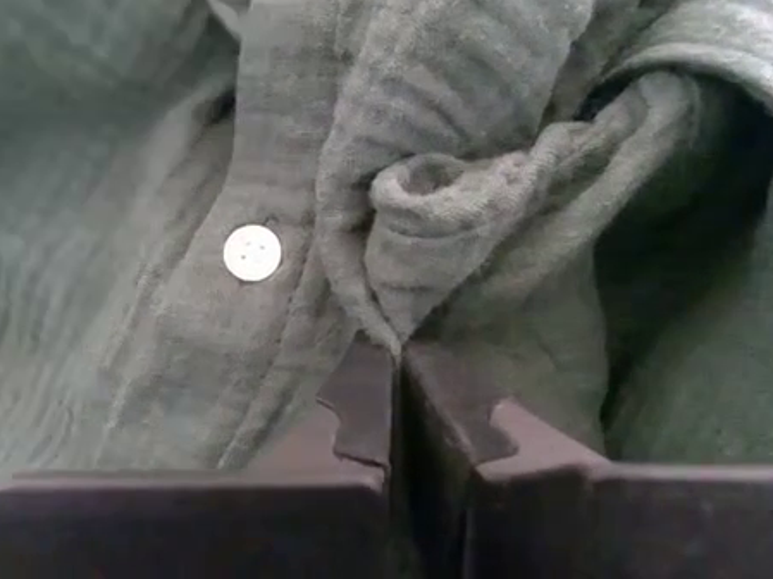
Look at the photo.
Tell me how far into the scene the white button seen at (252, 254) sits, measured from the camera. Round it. It's roughly 4 in from the lens.
